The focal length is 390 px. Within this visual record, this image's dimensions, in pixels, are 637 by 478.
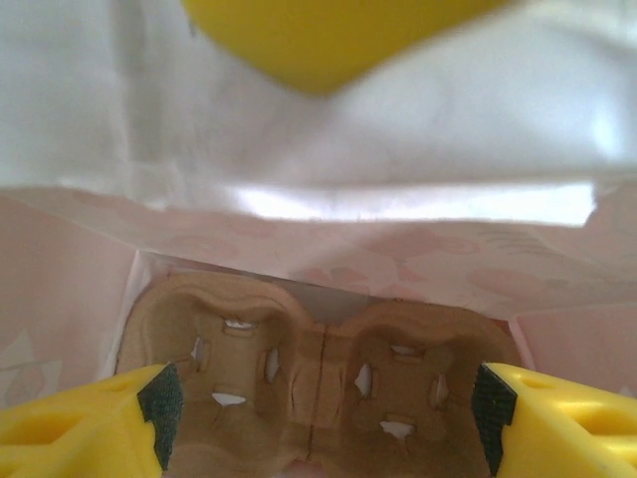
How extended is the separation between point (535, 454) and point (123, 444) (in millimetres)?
74

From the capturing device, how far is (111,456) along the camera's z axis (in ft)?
0.219

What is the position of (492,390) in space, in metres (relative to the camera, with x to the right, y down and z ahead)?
(0.038, 0.033, 0.084)

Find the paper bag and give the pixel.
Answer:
(418, 270)

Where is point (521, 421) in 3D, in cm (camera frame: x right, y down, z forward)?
(3.8, 3.4, 7.3)

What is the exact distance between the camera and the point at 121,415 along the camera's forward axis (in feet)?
0.230

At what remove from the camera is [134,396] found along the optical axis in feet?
0.246

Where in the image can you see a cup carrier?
(318, 344)

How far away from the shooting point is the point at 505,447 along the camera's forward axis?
0.079 metres

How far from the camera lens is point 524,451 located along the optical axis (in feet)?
0.236

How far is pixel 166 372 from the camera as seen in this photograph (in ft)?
0.290

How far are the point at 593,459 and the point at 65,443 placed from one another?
0.078 metres

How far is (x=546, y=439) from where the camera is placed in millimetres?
65

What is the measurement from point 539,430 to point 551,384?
0.047ft

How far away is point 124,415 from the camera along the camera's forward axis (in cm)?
7.1
